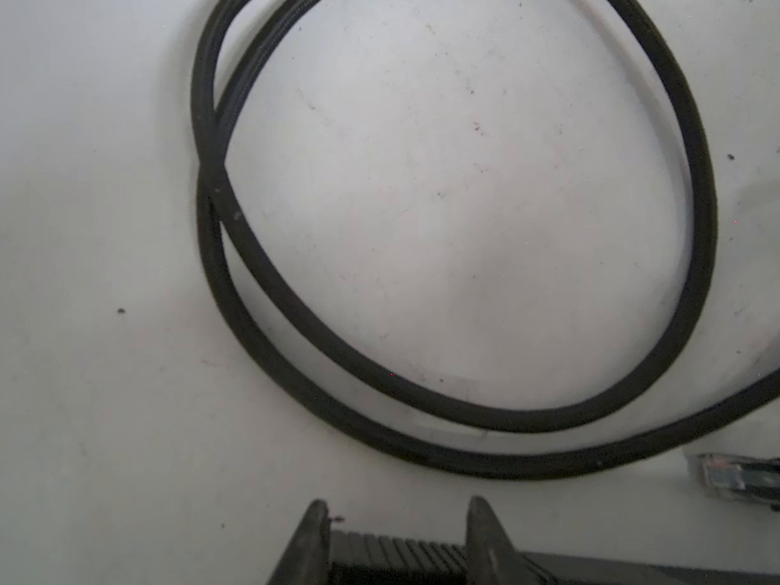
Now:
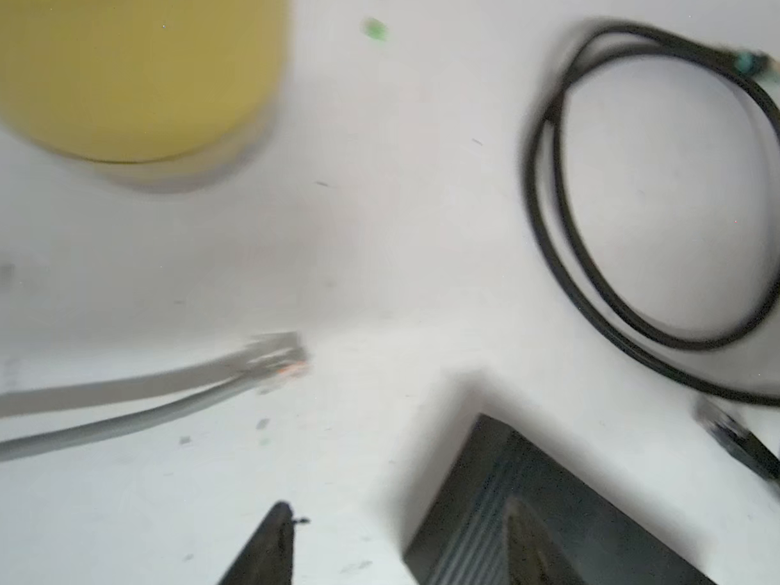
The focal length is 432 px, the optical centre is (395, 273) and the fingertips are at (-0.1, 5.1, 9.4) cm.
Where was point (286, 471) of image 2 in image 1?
out of view
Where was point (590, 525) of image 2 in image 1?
out of view
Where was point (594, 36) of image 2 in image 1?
[222, 25]
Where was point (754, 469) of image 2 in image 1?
out of view
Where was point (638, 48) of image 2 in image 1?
out of view
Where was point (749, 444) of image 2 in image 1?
out of view
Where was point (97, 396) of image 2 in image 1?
out of view
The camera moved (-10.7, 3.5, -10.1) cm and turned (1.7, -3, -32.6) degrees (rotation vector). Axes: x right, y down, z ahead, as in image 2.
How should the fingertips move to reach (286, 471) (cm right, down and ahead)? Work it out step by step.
Match in image 1: out of view, so can't triangulate
Estimated depth ≈ 17.8 cm
Right of the camera ≈ -4.5 cm
Down from the camera ≈ 7.6 cm
From the fingertips = (right, down, depth) − fingertips = (-4.5, 7.6, 17.8) − (-0.1, 5.1, 9.4) = (-4.4, 2.5, 8.4) cm
Between the fingers? no
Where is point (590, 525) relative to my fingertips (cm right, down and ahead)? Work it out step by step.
Match in image 1: out of view, so can't triangulate
Estimated depth ≈ 17.4 cm
Right of the camera ≈ 7.9 cm
Down from the camera ≈ 9.5 cm
From the fingertips = (right, down, depth) − fingertips = (7.9, 9.5, 17.4) − (-0.1, 5.1, 9.4) = (8.0, 4.4, 8.0) cm
Between the fingers? no
